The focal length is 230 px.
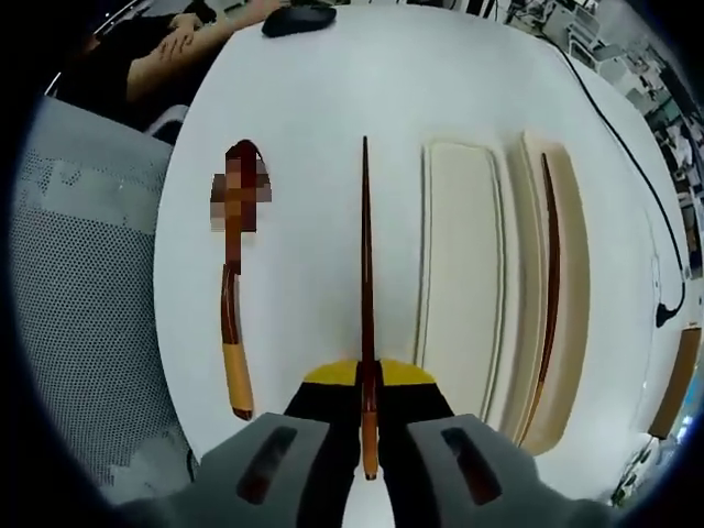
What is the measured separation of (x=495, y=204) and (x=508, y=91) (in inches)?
5.65

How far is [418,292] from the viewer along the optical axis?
0.413 ft

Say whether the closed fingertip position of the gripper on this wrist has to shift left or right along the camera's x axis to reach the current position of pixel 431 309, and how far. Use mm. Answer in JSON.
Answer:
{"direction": "right", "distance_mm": 27}

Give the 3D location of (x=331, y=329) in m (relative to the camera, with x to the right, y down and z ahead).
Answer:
(-0.017, 0.040, 0.124)

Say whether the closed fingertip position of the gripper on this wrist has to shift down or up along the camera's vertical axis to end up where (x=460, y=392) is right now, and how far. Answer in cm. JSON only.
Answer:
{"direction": "down", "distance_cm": 2.6}

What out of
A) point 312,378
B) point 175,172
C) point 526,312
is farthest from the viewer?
point 175,172

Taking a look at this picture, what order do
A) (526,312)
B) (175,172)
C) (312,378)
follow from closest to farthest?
1. (312,378)
2. (526,312)
3. (175,172)

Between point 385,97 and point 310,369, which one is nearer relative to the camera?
point 310,369

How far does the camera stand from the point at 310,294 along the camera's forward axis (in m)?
0.127

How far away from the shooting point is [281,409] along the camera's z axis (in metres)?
0.116

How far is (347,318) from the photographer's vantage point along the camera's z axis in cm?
12.5

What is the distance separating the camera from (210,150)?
14.7 cm

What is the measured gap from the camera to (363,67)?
157mm

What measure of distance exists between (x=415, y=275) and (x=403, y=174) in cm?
6.3

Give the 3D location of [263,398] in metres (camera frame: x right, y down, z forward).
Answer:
(-0.063, 0.089, 0.117)

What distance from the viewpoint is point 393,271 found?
128mm

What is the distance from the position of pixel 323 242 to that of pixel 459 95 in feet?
0.546

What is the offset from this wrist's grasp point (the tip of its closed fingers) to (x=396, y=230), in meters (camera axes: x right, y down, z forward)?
(0.008, -0.071, 0.004)

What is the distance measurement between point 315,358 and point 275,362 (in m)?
0.025

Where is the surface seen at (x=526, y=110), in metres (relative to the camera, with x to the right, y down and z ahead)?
(0.157, -0.141, 0.148)

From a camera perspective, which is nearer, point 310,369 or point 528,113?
point 310,369

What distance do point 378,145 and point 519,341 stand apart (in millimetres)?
157

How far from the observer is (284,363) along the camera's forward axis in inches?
4.77

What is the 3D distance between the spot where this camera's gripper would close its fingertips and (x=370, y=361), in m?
0.017

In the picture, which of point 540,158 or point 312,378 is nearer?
point 312,378

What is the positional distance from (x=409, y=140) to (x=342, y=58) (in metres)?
0.122

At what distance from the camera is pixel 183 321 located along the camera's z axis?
0.126m
